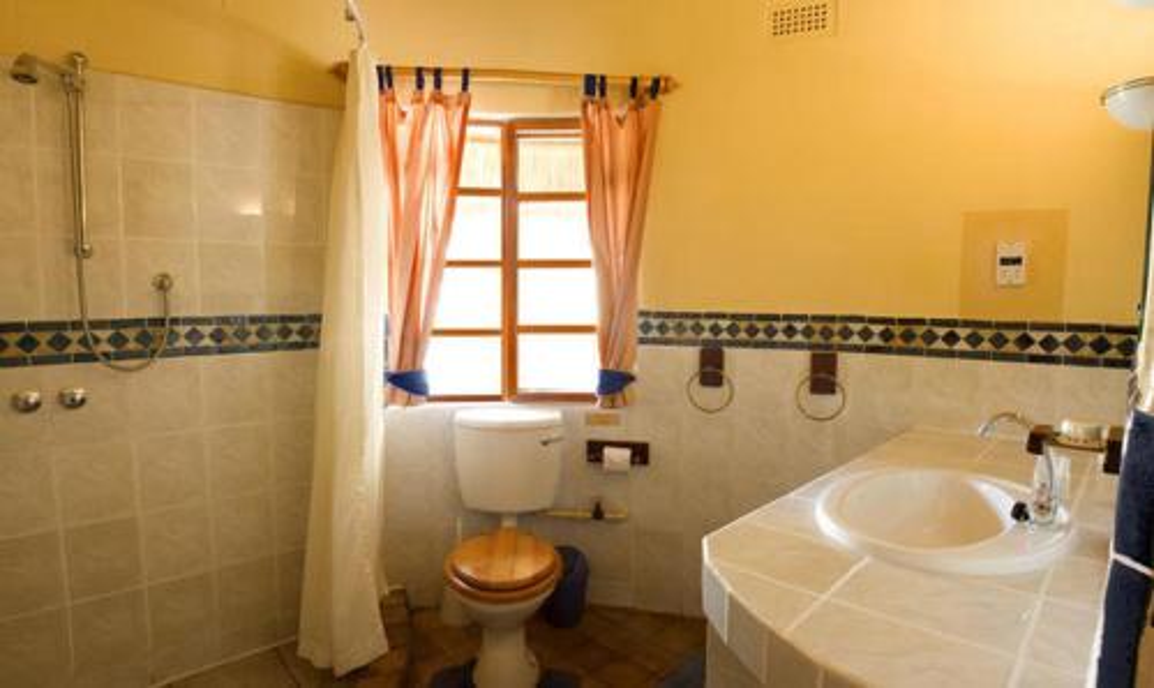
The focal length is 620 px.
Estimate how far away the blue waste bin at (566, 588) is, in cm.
242.8
